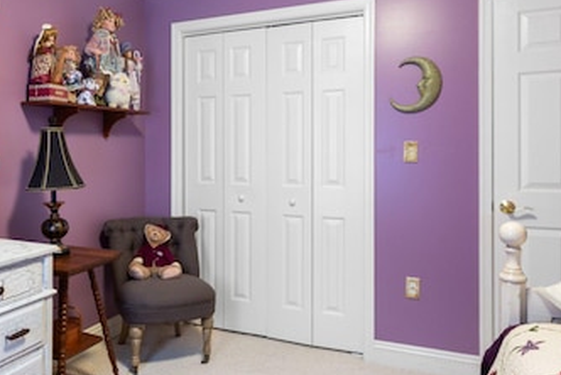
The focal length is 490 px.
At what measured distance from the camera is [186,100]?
341 cm

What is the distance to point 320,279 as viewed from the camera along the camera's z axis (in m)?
3.22

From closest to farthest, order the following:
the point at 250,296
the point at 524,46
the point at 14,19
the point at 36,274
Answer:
the point at 36,274 < the point at 14,19 < the point at 524,46 < the point at 250,296

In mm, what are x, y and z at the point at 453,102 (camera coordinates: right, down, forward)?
(928, -476, 2897)

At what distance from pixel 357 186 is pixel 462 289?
80 cm

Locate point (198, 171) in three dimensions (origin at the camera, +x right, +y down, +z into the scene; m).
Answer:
(-0.59, -0.12, 3.42)

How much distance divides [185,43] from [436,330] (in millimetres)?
2431

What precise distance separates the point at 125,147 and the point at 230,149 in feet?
2.37

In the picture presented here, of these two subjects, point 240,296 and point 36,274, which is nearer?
point 36,274

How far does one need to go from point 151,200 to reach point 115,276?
2.66 ft

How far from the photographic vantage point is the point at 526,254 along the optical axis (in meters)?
2.85

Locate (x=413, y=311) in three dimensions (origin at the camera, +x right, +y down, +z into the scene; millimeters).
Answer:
(736, 712, 3017)

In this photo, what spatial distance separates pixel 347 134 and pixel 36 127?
183 cm

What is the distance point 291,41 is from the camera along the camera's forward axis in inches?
125

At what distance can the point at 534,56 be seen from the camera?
2788 millimetres

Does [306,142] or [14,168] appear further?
[306,142]

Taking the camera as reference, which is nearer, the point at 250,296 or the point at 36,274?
the point at 36,274

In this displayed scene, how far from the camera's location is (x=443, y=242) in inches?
116

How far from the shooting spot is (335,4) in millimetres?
3046

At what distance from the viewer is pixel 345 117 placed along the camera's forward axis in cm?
311

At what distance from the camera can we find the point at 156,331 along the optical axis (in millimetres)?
3253

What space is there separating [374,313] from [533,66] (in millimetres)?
1596

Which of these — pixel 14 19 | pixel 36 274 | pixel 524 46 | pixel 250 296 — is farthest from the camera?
pixel 250 296
